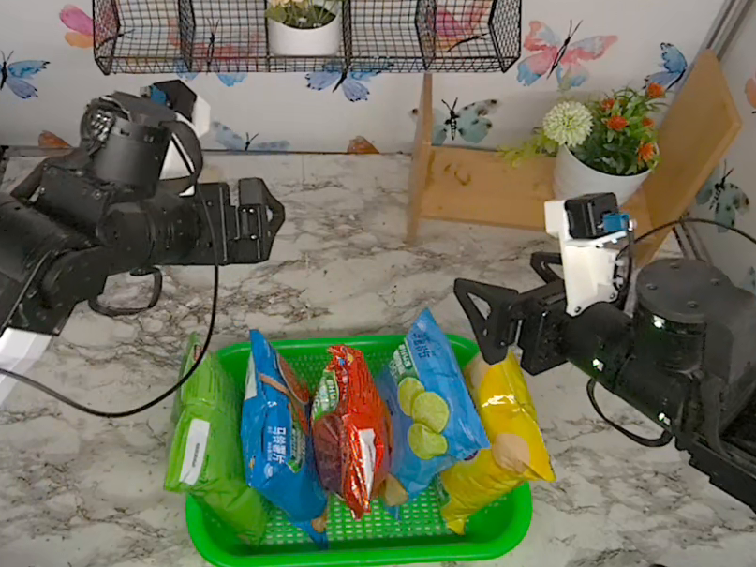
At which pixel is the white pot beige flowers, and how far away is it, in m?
(303, 10), 0.914 m
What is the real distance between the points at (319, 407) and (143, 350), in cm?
34.2
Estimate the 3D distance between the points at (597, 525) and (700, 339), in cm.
50.1
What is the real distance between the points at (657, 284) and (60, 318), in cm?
38.8
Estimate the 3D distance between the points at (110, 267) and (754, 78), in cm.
100.6
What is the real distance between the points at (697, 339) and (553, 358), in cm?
13.8
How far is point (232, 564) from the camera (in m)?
0.723
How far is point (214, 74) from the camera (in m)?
1.131
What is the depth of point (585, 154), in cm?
99.4
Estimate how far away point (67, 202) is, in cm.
44.9
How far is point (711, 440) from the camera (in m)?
0.454
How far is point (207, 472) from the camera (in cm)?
69.9
